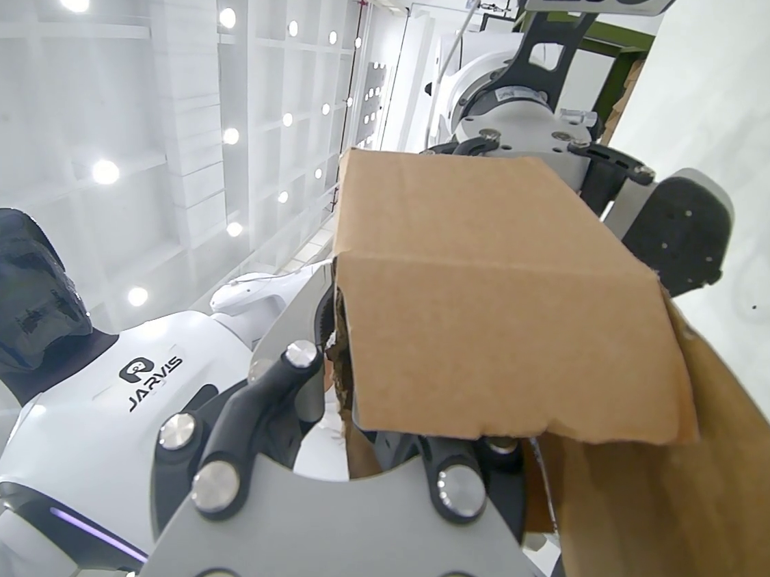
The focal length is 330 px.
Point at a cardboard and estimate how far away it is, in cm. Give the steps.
Pixel: (495, 310)
Endpoints: (341, 291), (664, 303)
Size in the image = √((664 - 341)² + (303 - 291)²) = 323 px
Physical size ≈ 7.0 cm
Depth = focal length × physical size / size in the image = 330 × 7.0 / 323 = 7.2 cm
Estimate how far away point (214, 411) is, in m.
0.077
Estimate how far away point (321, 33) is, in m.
5.581
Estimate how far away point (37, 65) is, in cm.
274.0
